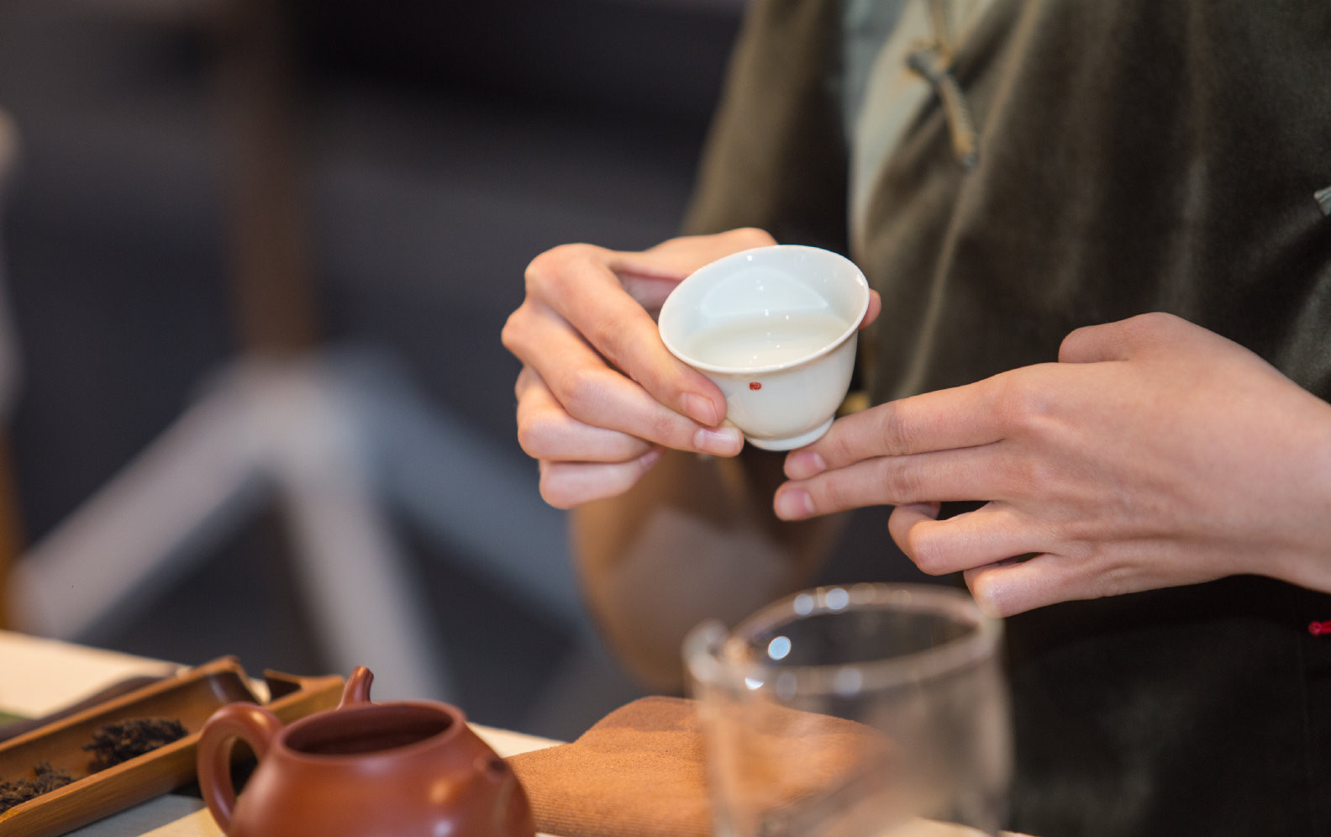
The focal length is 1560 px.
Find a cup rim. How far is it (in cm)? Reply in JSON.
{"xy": [833, 672], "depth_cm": 33.5}
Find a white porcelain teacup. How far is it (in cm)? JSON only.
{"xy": [772, 335], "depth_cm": 50.4}
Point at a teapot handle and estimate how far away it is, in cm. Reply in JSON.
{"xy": [221, 752], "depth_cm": 42.4}
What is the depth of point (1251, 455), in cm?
43.2
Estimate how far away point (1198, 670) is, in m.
0.568
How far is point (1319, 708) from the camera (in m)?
0.547
